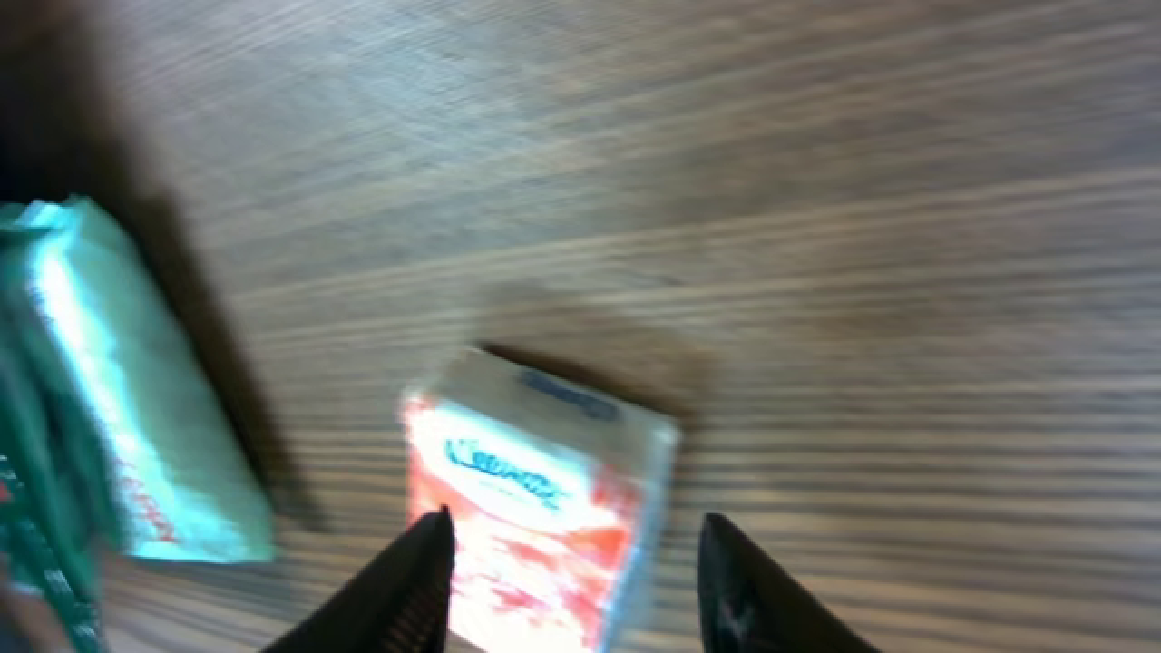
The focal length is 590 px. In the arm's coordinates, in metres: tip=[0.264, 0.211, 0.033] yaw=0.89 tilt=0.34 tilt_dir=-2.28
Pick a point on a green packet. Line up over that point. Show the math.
Green packet: pixel (178, 508)
Spot straight below the gripper: (621, 446)
Offset right in the image ≈ -0.133 m
Offset up in the image ≈ -0.051 m
Image right, in the arm's axes = (cos(yaw), sin(yaw)) = (cos(0.89), sin(0.89)) = (0.629, 0.777)
Image up, in the arm's axes = (-sin(yaw), cos(yaw)) = (-0.777, 0.629)
Move = offset right × image right + offset up × image up = -0.133 × (0.629, 0.777) + (-0.051) × (-0.777, 0.629) = (-0.044, -0.135) m
Goal = tip + move = (0.264, 0.211) + (-0.044, -0.135) = (0.220, 0.076) m
Distance to move = √((-0.044)² + (-0.135)²) = 0.142 m
Lined up to begin with (within 0.02 m)? 0.142 ≥ 0.02, so no
